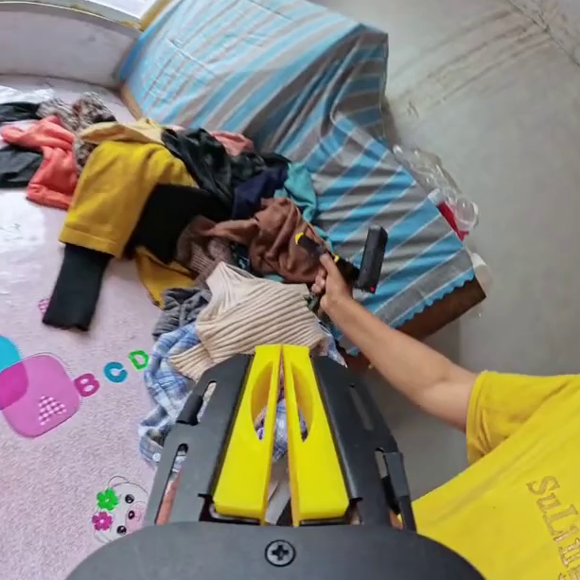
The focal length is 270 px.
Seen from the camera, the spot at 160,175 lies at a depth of 54.8 cm.
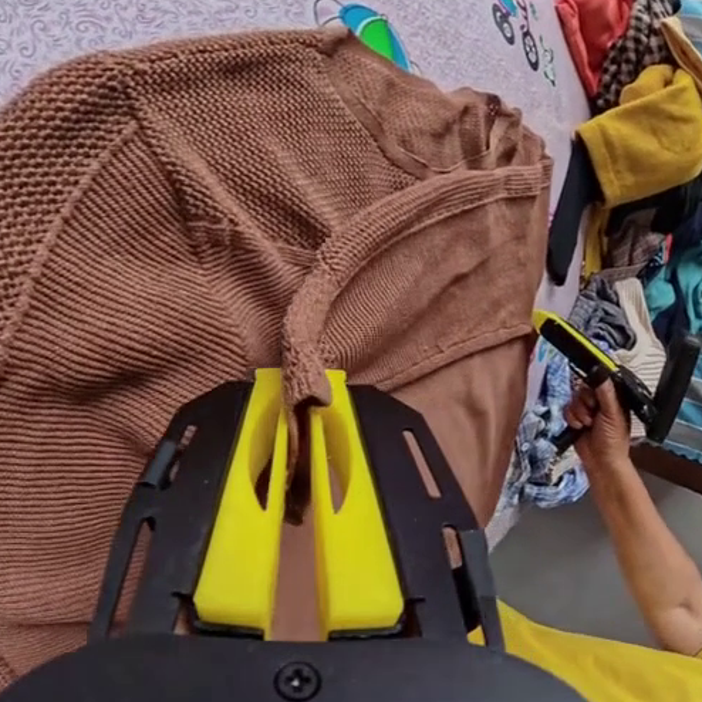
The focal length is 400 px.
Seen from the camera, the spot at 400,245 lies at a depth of 23.8 cm.
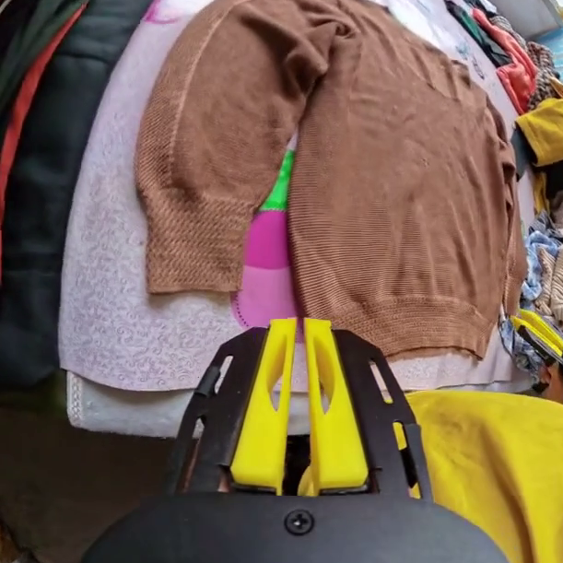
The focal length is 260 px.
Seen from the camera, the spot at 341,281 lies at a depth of 24.3 cm.
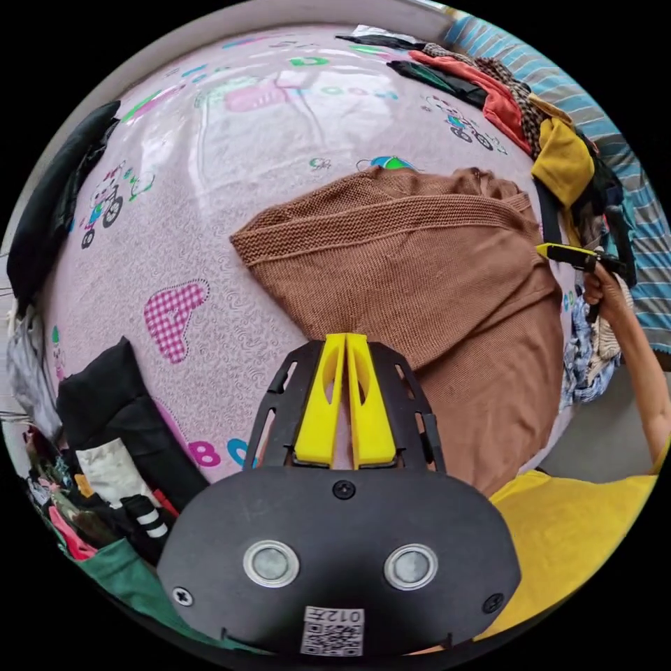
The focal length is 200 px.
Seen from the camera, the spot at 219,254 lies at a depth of 16.2 cm.
